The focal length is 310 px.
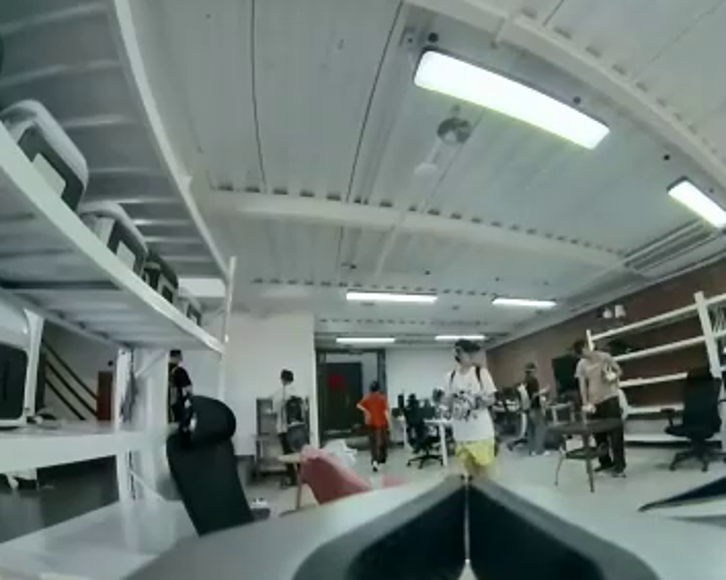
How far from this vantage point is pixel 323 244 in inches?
141.31

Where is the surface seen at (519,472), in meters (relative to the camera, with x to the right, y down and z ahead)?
(1.845, 2.314, 3.111)

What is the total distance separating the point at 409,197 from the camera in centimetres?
262.2

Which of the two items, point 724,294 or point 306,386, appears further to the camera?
point 306,386

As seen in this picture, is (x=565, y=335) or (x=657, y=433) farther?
(x=565, y=335)

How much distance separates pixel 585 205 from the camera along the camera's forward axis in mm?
2577

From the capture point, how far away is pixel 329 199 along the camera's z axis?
2862 millimetres

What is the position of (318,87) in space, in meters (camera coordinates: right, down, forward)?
(-0.325, -1.224, 1.807)

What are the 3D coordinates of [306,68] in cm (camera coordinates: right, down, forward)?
(-39.1, -127.0, 168.9)

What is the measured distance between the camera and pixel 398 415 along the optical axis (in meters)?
4.796

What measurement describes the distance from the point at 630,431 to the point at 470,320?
125.77 inches

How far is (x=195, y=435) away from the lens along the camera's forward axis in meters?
0.972

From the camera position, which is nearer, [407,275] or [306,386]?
[407,275]

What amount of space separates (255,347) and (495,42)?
4883mm

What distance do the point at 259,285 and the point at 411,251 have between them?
2225mm

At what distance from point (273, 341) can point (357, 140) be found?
366.5 cm

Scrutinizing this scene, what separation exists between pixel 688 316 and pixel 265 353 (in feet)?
20.816

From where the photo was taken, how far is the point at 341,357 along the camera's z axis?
5299mm

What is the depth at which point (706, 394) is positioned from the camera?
1.872m

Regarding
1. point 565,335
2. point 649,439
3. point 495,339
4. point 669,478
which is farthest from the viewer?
point 495,339

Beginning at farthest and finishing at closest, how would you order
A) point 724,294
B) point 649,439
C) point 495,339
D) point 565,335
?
point 495,339 > point 565,335 > point 649,439 > point 724,294

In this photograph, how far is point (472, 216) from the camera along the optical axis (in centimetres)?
298.2

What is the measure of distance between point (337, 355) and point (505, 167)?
4018 mm
